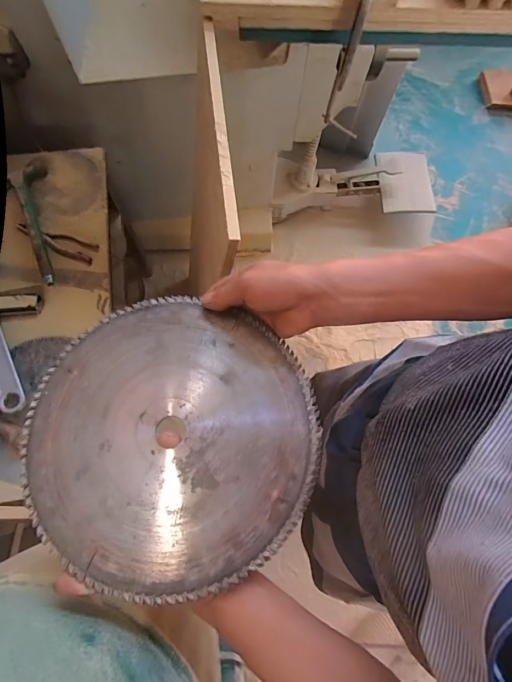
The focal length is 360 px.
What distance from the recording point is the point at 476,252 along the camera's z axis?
1.029ft

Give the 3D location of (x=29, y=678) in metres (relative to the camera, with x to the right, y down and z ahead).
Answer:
(-0.159, 0.237, 0.253)

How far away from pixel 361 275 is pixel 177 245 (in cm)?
119.2

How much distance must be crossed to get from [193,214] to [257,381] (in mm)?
1095

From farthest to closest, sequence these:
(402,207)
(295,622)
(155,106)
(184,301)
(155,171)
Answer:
(402,207) > (155,171) > (155,106) > (184,301) > (295,622)

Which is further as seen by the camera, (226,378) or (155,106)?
(155,106)

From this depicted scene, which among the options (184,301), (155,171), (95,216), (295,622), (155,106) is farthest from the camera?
(155,171)

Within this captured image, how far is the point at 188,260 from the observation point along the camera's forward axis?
4.785 feet

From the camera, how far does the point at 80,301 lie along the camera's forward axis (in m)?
0.778

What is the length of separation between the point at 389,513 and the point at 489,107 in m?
2.231

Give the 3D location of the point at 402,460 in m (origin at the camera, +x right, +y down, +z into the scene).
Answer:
(0.117, 0.096, 0.287)

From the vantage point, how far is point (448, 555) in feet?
0.741

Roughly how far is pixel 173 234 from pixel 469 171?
136.4cm

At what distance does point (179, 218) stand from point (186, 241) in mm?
98

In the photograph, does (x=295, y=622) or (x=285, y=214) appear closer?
(x=295, y=622)

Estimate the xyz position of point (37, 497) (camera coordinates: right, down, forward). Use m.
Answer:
(-0.209, 0.150, 0.344)

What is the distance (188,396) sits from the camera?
1.228 feet

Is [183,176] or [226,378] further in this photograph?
[183,176]

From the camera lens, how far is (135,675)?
309 mm

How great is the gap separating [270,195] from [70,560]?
50.81 inches

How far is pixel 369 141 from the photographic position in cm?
155.8

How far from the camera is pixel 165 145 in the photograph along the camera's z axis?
1058 millimetres

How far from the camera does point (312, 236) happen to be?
1.543 metres
